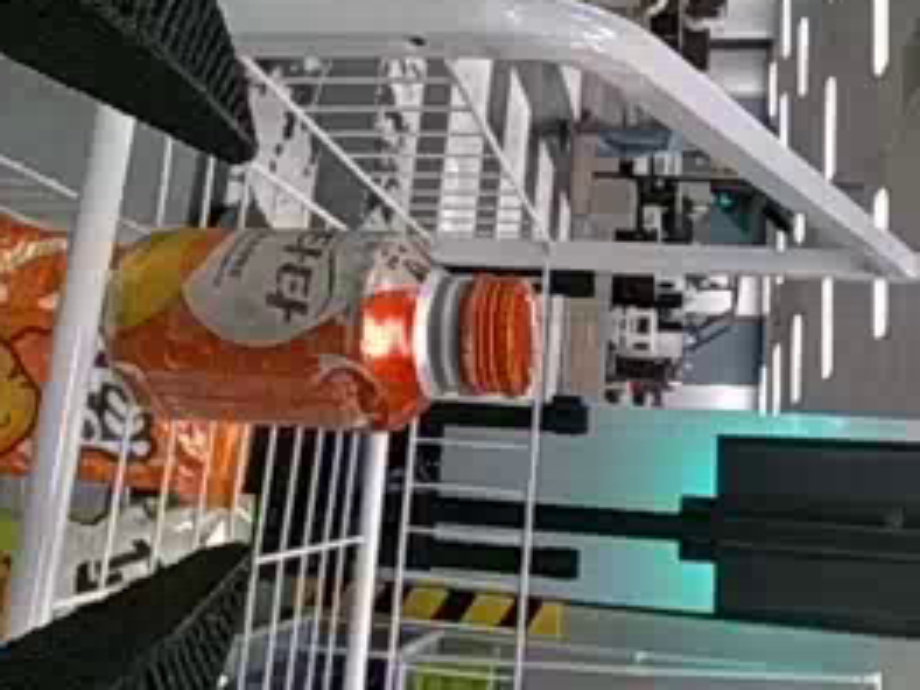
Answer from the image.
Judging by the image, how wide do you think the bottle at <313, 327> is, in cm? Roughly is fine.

6 centimeters

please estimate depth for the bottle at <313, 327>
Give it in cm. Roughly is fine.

22 centimeters

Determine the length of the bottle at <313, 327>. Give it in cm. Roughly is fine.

13 centimeters

